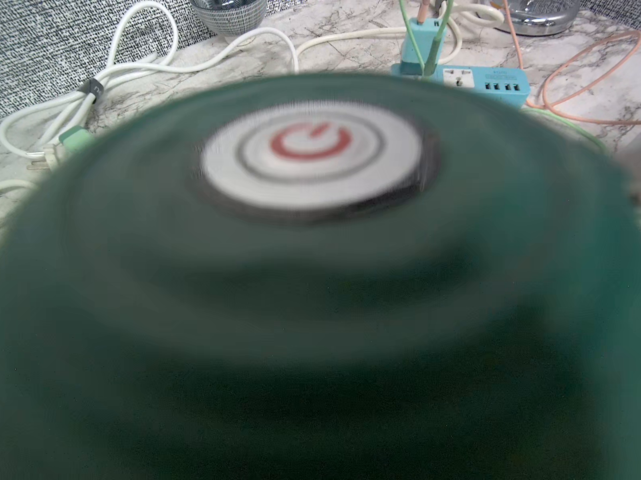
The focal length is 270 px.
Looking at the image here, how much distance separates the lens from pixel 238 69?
376 mm

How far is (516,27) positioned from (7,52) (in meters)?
0.710

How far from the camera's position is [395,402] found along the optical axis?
0.071 m

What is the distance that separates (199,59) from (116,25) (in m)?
0.147

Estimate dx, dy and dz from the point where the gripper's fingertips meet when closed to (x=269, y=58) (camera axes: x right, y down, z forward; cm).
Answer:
(-7.2, -29.4, 29.2)

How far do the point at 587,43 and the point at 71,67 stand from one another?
2.470ft

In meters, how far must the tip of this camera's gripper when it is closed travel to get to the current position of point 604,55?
0.559

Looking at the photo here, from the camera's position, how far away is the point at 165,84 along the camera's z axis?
364 millimetres

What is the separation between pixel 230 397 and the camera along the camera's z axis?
0.244ft

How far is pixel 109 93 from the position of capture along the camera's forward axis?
359 mm

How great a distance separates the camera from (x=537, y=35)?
0.392 metres

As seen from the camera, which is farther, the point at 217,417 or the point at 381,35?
the point at 381,35

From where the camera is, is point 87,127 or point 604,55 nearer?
point 87,127

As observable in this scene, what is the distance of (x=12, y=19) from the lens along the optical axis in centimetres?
35.5

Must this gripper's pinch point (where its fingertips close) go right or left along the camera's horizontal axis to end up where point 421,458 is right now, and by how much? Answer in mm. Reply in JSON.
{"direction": "right", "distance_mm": 25}

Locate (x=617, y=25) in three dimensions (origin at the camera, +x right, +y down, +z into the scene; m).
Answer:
(0.441, -0.300, 0.404)

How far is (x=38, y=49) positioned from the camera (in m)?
0.382

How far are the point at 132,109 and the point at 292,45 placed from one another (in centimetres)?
22.7

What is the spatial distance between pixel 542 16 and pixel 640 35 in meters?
0.135

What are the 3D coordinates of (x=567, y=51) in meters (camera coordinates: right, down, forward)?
(0.343, -0.247, 0.377)

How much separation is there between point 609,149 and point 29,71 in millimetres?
746

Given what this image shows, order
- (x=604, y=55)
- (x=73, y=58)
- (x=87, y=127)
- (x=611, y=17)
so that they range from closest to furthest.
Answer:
(x=87, y=127) < (x=604, y=55) < (x=73, y=58) < (x=611, y=17)

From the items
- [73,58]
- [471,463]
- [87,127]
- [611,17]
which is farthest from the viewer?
[611,17]

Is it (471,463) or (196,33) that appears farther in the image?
(196,33)

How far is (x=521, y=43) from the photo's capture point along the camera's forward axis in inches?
15.29

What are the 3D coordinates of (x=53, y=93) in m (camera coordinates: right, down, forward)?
(-0.407, -0.209, 0.413)

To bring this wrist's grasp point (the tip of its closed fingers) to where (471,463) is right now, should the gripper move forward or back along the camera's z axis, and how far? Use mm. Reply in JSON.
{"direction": "back", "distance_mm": 37}
